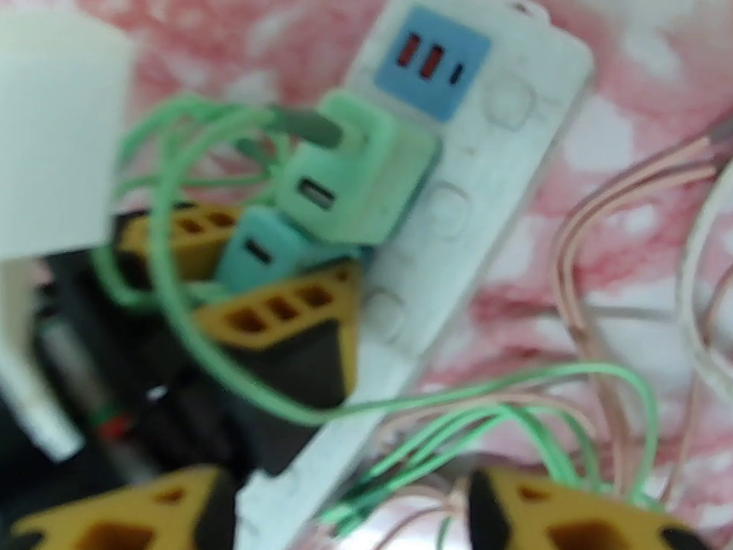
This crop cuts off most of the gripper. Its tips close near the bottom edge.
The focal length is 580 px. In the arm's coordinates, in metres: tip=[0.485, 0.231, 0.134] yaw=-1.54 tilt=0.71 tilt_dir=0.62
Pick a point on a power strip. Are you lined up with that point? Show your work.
Power strip: pixel (475, 66)
Spot straight below the gripper: (506, 382)
Offset right in the image: about -0.001 m
Offset up in the image: about 0.109 m
Image right, in the arm's axes = (cos(yaw), sin(yaw)) = (cos(-1.54), sin(-1.54)) = (0.031, -1.000)
Image up, in the arm's axes = (-sin(yaw), cos(yaw)) = (1.000, 0.031)
Move = offset right * image right + offset up * image up = -0.001 * (0.031, -1.000) + 0.109 * (1.000, 0.031) = (0.109, 0.004) m
New position = tip + move = (0.485, 0.231) + (0.109, 0.004) = (0.594, 0.235) m
Length of the move = sqrt(0.109^2 + 0.004^2) = 0.109 m
Lined up (within 0.02 m)? 0.109 >= 0.02, so no
